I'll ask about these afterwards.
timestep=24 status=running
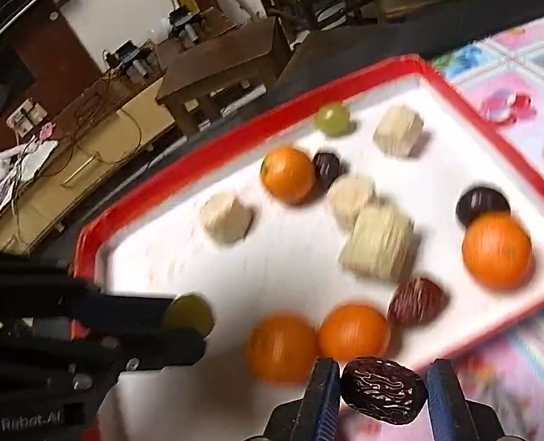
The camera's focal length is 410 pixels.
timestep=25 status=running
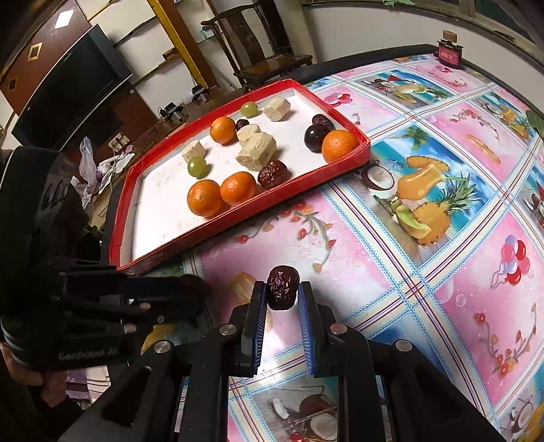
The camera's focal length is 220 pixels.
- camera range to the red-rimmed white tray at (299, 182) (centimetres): 17
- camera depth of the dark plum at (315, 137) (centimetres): 20
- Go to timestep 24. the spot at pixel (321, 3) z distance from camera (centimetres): 134
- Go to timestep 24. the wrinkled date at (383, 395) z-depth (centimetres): 11
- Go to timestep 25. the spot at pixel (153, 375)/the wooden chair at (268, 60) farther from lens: wooden chair at (268, 60)
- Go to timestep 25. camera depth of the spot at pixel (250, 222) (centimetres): 20
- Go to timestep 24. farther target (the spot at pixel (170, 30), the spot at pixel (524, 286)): spot at pixel (170, 30)
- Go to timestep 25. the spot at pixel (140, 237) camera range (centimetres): 24
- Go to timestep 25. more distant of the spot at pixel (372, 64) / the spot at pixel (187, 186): spot at pixel (372, 64)
